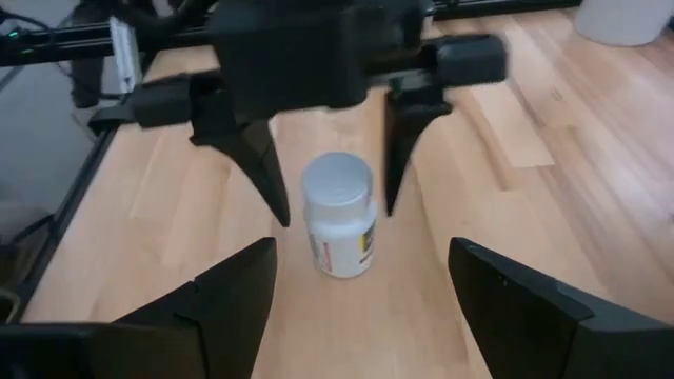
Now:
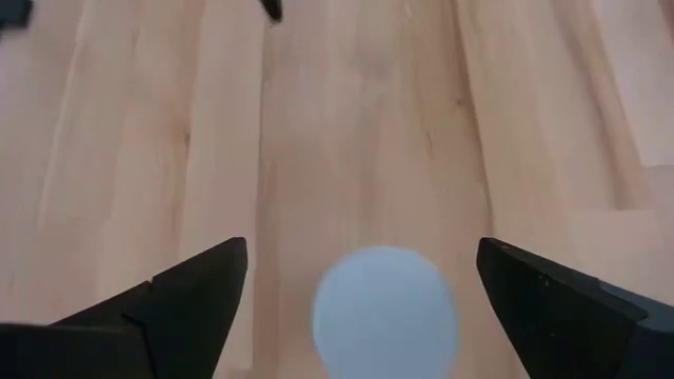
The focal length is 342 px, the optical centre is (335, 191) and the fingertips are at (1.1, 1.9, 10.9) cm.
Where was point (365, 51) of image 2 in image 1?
[340, 122]
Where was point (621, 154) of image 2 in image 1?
[500, 163]
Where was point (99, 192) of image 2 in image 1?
[169, 202]
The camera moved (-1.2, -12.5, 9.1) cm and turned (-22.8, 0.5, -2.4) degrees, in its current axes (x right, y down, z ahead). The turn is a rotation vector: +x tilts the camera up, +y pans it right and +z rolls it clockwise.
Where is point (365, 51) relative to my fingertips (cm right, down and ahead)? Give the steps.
In image 1: (340, 122)
Lens distortion: small
Without the rotation = (340, 122) rotated by (22.8, -0.5, 2.4) degrees = (344, -41)
Disparity in y = -41 - 51 = -92 px
Pixels from centre = -41 - 191 = -232 px
Depth = (focal length * move down - pixels from centre * move ahead) / disparity = (342 * (-12.5) - (-232) * 9.1) / (-92) = (-4275 - (-2111.2)) / (-92) = -2163.8 / (-92) = 23.5 cm
Right of the camera = (x - centre x) * depth / focal length = (365 - 335) * 23.5 / 342 = 2.1 cm
Down from the camera = (y - centre y) * depth / focal length = (51 - 191) * 23.5 / 342 = -9.6 cm
Offset = (right, down, depth) - fingertips = (2.1, -9.6, 23.5) - (1.1, 1.9, 10.9) = (1.0, -11.5, 12.6) cm
Between the fingers? no
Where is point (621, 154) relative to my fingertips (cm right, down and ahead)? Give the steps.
In image 1: (500, 163)
Lens distortion: small
Without the rotation = (500, 163) rotated by (22.8, -0.5, 2.4) degrees = (520, 22)
Disparity in y = 22 - 154 = -132 px
Pixels from centre = 22 - 191 = -169 px
Depth = (focal length * move down - pixels from centre * move ahead) / disparity = (342 * (-12.5) - (-169) * 9.1) / (-132) = (-4275 - (-1537.9)) / (-132) = -2737.1 / (-132) = 20.7 cm
Right of the camera: about 17.6 cm
Down from the camera: about -2.3 cm
Offset = (right, down, depth) - fingertips = (17.6, -2.3, 20.7) - (1.1, 1.9, 10.9) = (16.5, -4.2, 9.8) cm
Between the fingers? no
